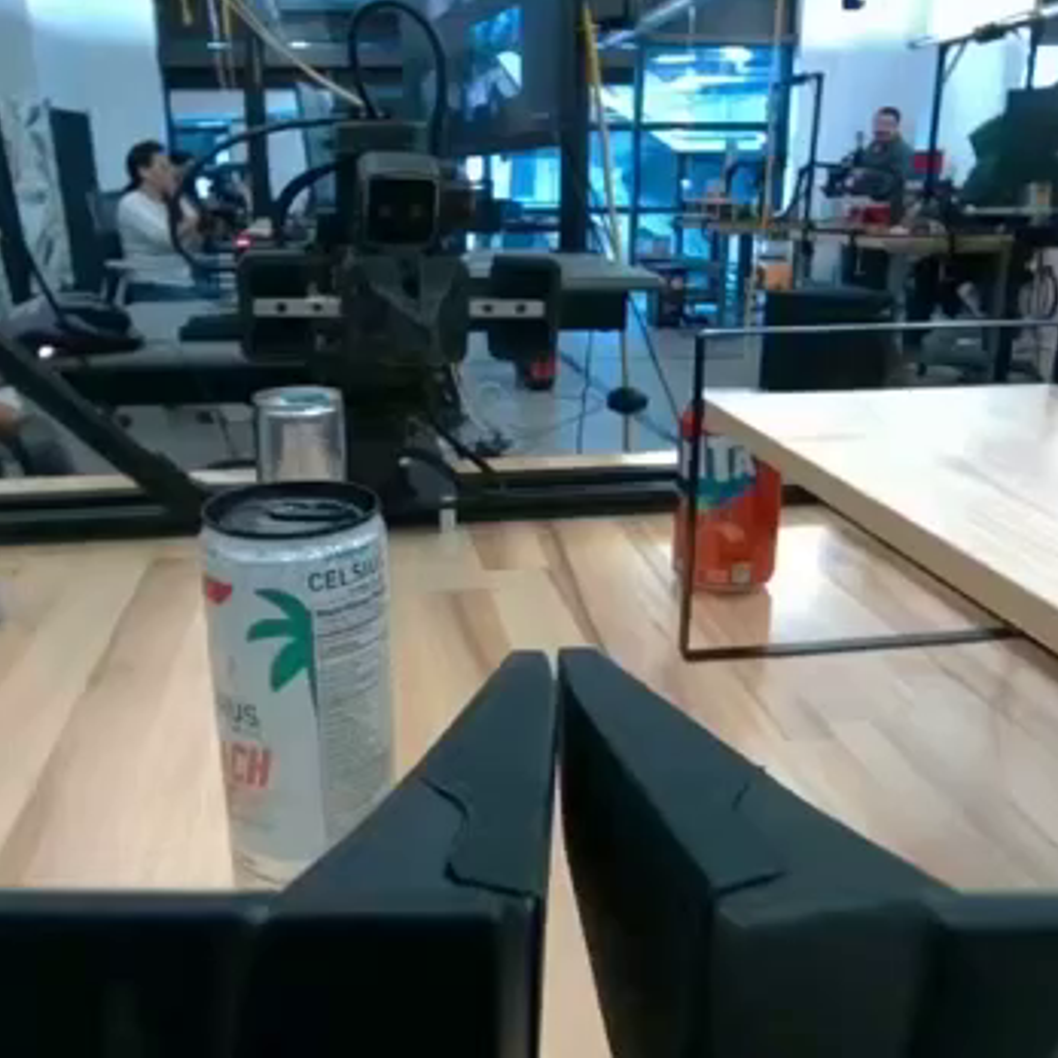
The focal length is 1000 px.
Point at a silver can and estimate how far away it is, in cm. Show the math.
Position in the image: (297, 535)
Opposite edges: (215, 687), (388, 680)
Apparent size = √((388 − 215)² + (687 − 680)²) = 173 px
True size ≈ 5.3 cm
Distance = focal length × true size / apparent size = 1000 × 5.3 / 173 = 30.6 cm
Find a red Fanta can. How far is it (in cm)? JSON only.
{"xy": [736, 544], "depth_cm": 61.7}
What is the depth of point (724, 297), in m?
4.726
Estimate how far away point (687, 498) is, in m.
0.606
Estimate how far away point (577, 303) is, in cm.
114.0
